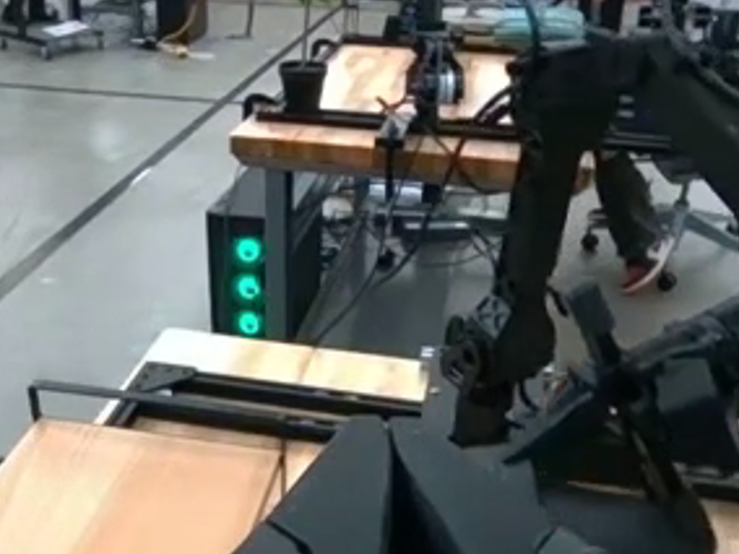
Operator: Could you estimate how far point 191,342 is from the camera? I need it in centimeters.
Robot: about 104.6 cm
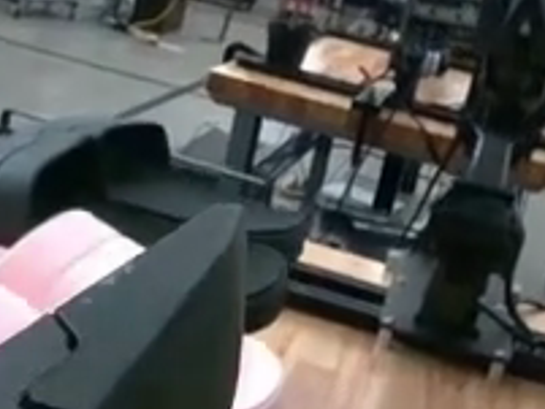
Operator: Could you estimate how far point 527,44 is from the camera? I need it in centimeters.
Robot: about 65.6 cm
